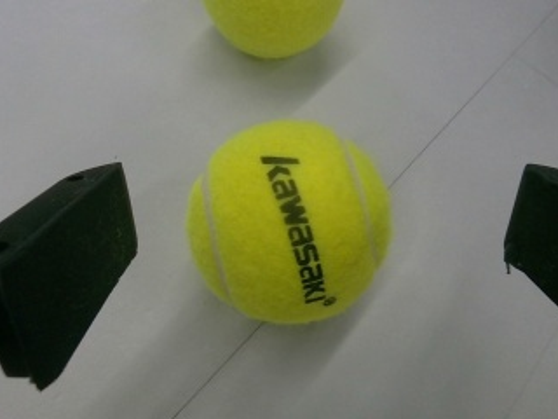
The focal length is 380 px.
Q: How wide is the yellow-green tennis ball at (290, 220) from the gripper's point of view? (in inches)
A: My estimate is 2 inches.
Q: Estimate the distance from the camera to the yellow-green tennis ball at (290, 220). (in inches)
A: Maybe 4 inches.
